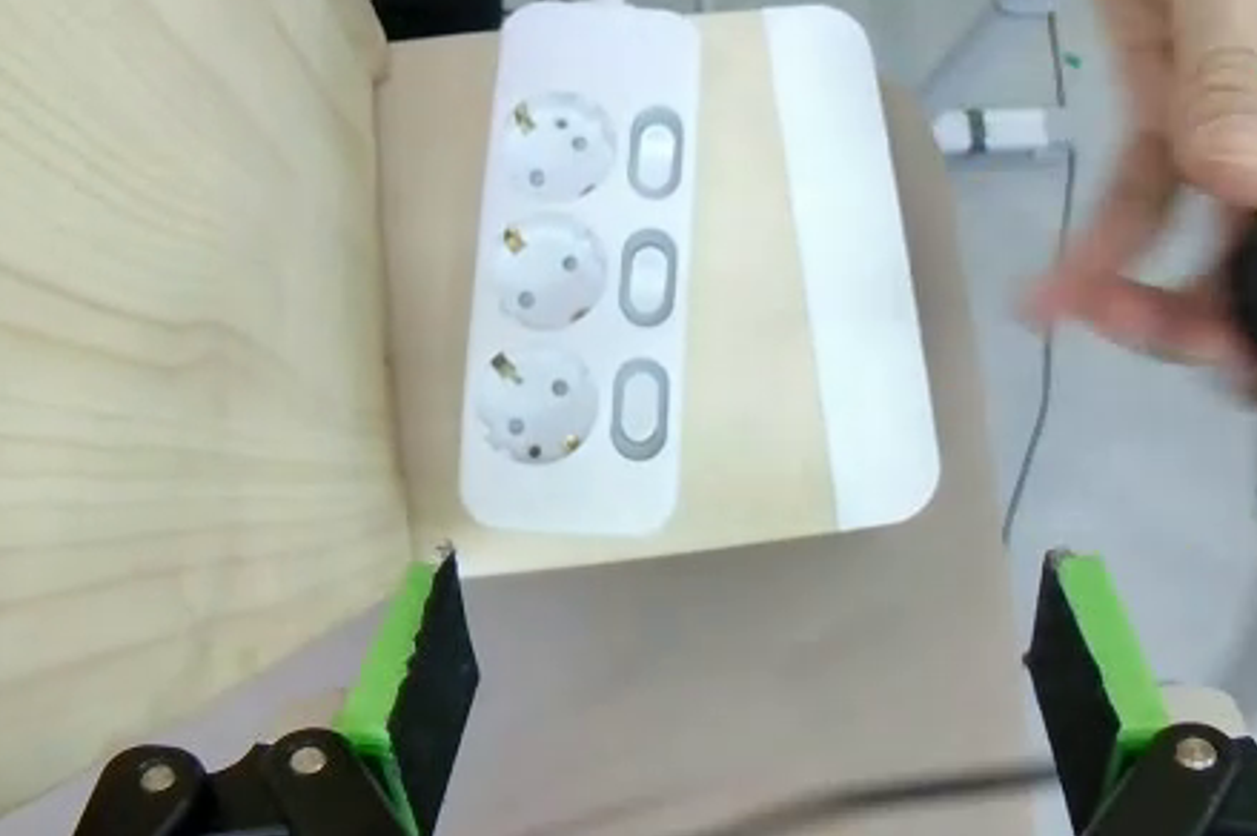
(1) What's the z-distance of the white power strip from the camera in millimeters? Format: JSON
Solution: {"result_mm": 314}
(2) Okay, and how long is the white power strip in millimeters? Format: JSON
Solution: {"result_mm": 175}
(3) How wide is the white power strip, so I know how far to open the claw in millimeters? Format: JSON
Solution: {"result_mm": 68}
